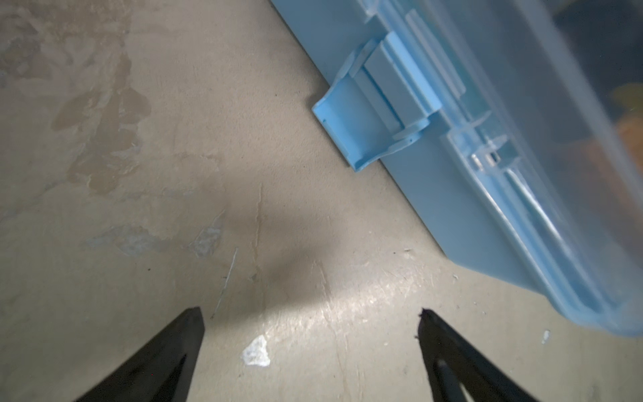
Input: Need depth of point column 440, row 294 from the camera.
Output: 162 mm.
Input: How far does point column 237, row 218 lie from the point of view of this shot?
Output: 137 mm.
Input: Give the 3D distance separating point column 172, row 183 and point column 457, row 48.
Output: 149 mm.
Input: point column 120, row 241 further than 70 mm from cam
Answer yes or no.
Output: Yes.
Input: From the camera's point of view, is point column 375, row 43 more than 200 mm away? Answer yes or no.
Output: No.
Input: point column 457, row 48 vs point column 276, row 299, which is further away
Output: Point column 276, row 299.
